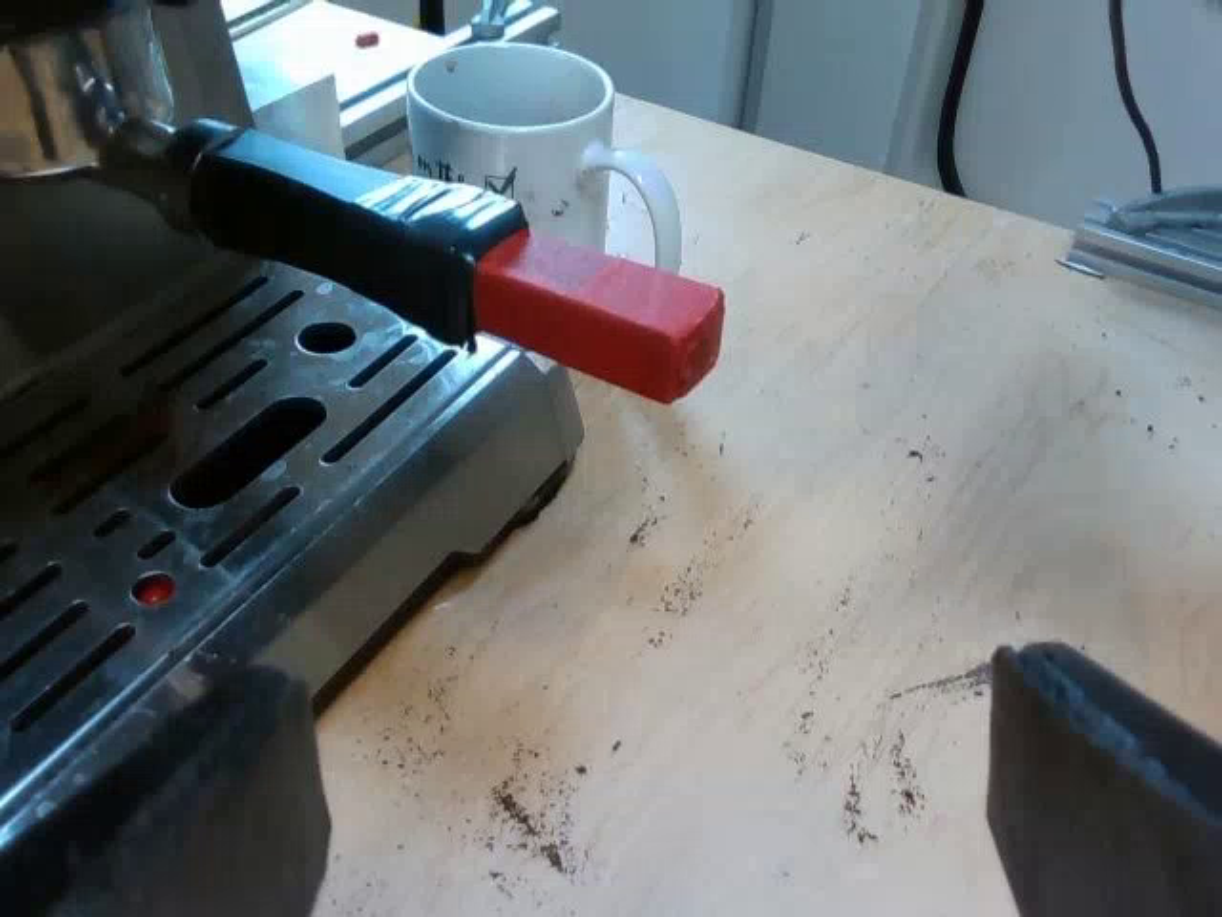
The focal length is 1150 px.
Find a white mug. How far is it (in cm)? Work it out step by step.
Location: (520, 142)
Endpoints: (408, 100), (663, 174)
Size in pixels = sqrt((663 - 408)^2 + (174 - 100)^2) = 266 px
Real size: about 10.0 cm
Distance from the camera = focal length * real size / size in pixels = 1150 * 10.0 / 266 = 43.2 cm
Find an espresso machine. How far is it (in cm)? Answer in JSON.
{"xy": [264, 421], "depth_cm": 35.9}
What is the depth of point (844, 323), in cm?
51.8
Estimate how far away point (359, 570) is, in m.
0.328
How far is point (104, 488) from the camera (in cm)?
33.0
